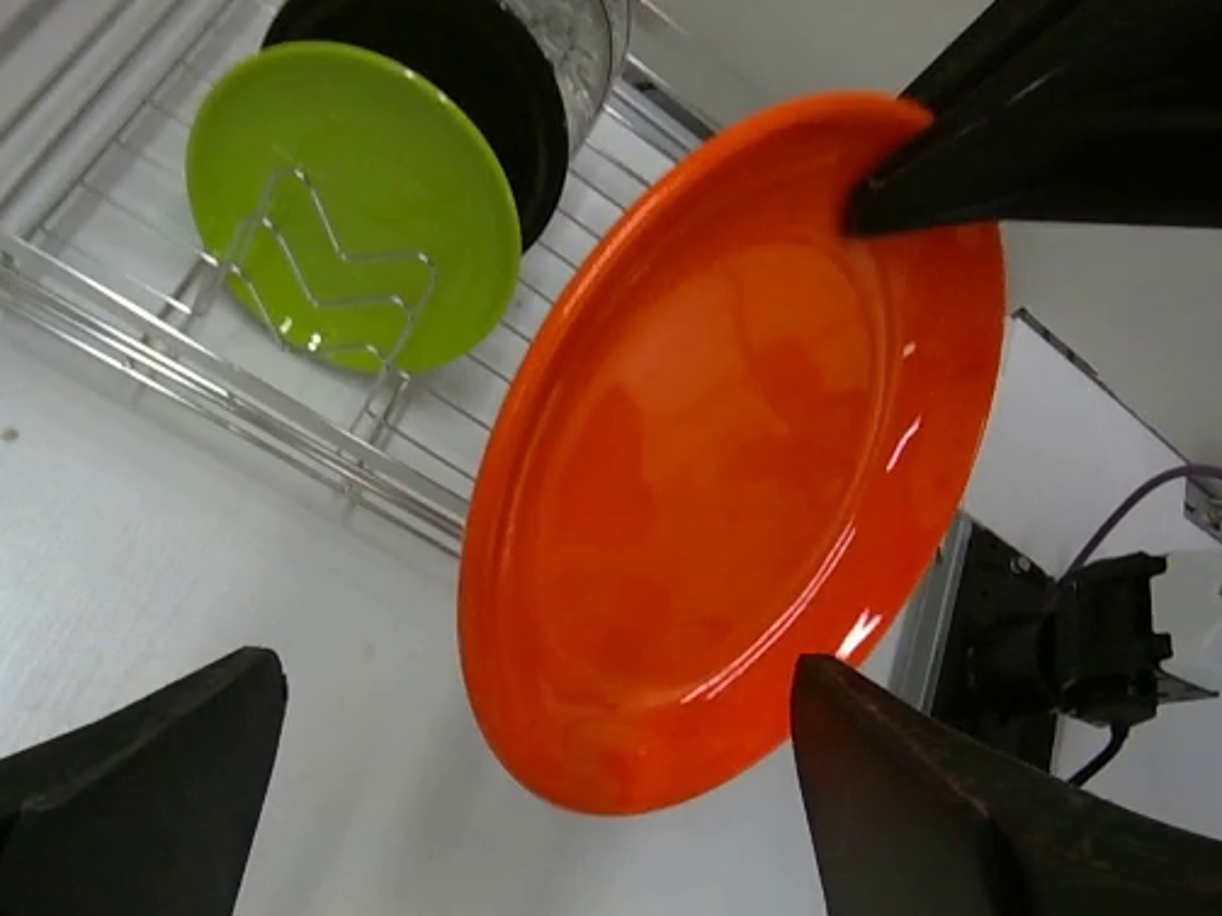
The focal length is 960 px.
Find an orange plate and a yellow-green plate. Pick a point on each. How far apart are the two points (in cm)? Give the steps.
Orange plate: at (732, 453), depth: about 20.8 cm
Yellow-green plate: at (336, 117), depth: about 38.6 cm
Difference across the image: about 20.4 cm
Depth difference = 38.6 - 20.8 = 17.8 cm
Distance = sqrt(difference across the image^2 + depth difference^2) = sqrt(20.4^2 + 17.8^2) = 27.1 cm
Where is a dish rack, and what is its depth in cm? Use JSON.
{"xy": [44, 154], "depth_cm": 44.0}
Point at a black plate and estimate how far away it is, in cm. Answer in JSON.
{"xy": [433, 23], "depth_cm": 41.3}
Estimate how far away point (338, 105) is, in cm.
38.1
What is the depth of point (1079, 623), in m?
0.529
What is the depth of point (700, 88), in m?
0.694
